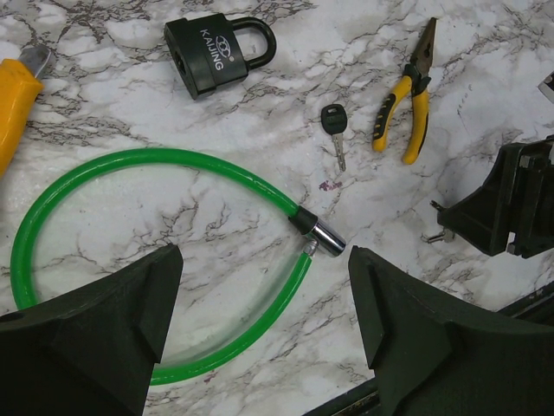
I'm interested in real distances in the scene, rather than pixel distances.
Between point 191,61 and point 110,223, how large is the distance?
13.9 centimetres

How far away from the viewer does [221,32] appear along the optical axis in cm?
26.3

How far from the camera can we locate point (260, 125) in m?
0.303

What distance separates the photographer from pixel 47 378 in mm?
66

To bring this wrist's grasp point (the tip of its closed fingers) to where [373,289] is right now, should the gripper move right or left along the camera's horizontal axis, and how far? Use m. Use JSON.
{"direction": "right", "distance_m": 0.039}

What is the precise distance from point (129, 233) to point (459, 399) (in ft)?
0.838

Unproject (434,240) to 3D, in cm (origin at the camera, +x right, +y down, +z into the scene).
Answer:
(17.4, 3.2, 37.9)

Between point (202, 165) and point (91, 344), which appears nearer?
point (91, 344)

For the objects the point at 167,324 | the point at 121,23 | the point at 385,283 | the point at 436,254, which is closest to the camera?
the point at 385,283

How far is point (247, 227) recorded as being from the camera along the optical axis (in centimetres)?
30.2

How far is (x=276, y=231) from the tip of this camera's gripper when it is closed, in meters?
0.163

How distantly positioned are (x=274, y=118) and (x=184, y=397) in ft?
0.838

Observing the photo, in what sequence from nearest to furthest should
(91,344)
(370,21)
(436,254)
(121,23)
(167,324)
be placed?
(91,344)
(167,324)
(121,23)
(370,21)
(436,254)

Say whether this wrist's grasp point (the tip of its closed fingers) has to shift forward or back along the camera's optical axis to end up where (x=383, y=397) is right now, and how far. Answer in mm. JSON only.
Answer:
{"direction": "back", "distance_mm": 43}

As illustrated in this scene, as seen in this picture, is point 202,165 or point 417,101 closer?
point 202,165

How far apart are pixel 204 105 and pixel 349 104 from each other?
14.2cm

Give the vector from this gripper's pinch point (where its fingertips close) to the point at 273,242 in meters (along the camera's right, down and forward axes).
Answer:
(0.001, 0.009, 0.162)

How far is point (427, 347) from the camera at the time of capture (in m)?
0.074

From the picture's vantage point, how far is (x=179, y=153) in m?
0.268

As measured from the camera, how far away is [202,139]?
285 millimetres

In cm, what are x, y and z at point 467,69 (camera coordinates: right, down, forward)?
(21.7, -16.5, 38.9)

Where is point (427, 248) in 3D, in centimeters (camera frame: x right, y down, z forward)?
(16.4, 4.0, 37.5)

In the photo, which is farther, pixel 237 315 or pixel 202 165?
pixel 237 315

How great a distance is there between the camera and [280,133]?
0.310 metres

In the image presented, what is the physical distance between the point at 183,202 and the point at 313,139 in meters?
0.133

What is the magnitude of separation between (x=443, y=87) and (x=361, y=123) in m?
0.119

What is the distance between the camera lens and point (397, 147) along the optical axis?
35.7 centimetres
